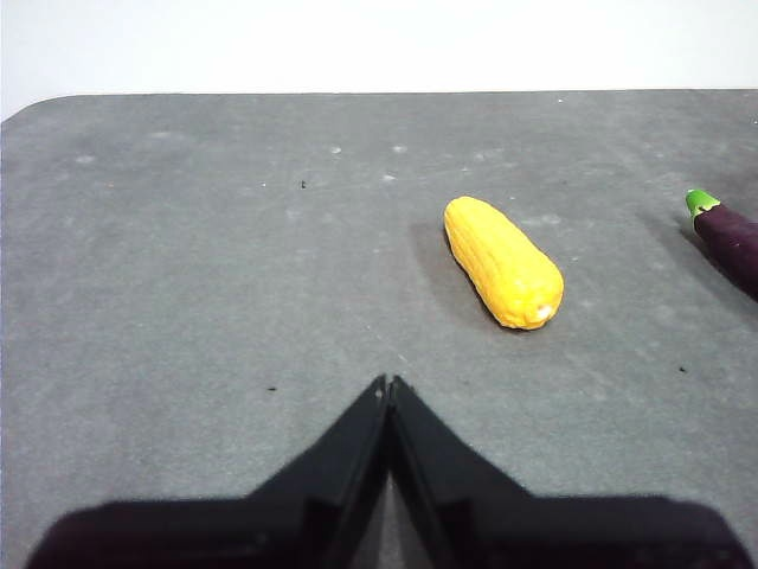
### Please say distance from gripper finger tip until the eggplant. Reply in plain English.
The gap from the gripper tips to the eggplant is around 32.7 cm.

